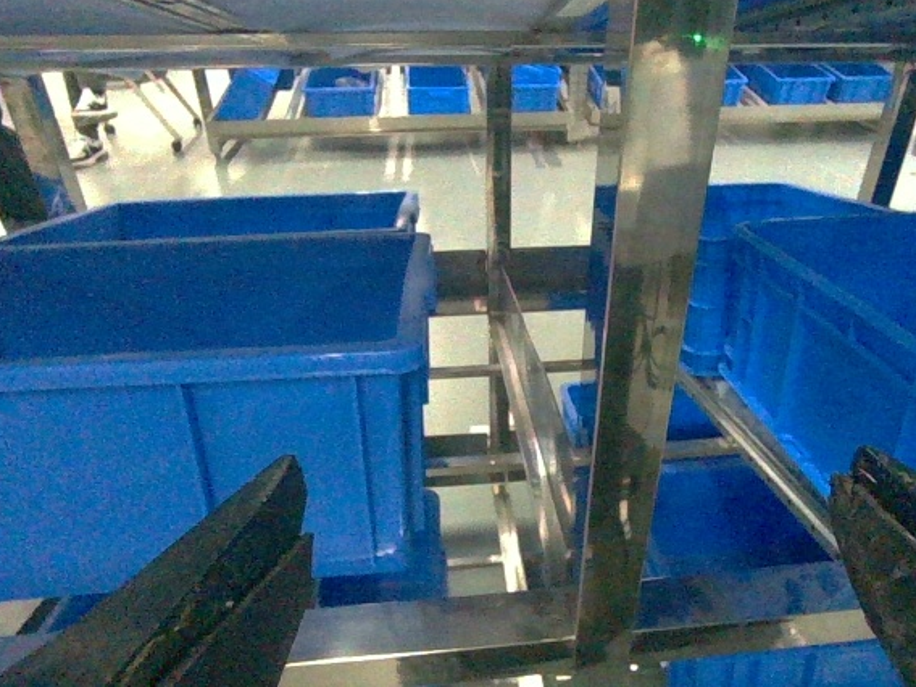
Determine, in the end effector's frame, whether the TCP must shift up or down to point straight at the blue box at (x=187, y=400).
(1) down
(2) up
1
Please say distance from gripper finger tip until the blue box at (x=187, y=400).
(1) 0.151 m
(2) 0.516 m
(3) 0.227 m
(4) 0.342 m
4
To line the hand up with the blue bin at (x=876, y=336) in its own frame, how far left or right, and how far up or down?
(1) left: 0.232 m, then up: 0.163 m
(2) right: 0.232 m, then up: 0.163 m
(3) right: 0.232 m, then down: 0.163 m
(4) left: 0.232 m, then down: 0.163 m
3
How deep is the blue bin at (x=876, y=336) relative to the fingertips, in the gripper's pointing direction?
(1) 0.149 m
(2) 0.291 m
2
